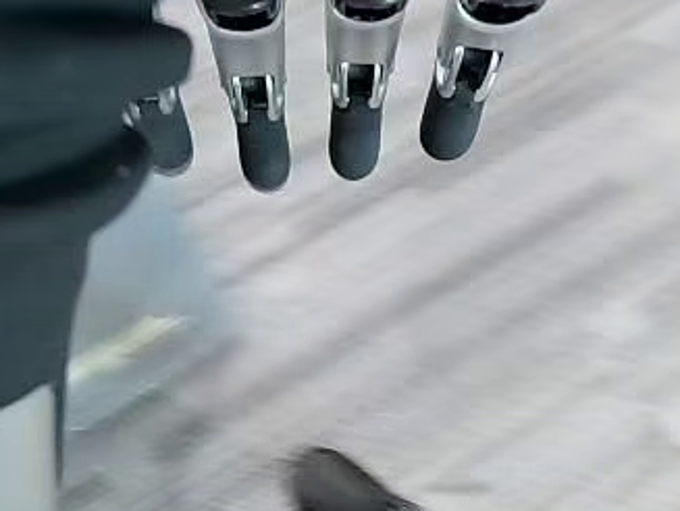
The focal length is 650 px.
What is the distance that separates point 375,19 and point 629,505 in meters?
0.52

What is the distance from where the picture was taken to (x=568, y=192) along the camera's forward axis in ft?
2.07

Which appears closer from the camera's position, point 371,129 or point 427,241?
point 371,129

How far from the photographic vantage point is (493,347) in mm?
577

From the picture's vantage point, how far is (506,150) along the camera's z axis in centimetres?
64.4

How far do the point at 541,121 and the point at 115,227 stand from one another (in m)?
0.41

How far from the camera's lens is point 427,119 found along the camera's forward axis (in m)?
0.19

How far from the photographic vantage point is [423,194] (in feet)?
2.05

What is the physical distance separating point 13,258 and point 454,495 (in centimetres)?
53.1

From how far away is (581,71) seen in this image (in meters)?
0.68

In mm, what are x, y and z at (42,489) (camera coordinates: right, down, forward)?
(-34, 26, 71)

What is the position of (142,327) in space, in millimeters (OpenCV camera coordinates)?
(-172, 62, 561)

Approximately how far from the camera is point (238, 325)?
1.868 ft

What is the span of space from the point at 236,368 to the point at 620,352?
0.33 m

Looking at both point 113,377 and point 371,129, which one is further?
point 113,377

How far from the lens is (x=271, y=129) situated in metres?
0.18

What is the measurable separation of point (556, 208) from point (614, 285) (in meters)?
0.09

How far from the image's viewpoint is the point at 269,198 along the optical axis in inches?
24.12

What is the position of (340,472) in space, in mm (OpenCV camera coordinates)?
(0, 170, 501)

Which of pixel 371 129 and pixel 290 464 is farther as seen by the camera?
pixel 290 464

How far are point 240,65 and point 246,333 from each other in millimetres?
441
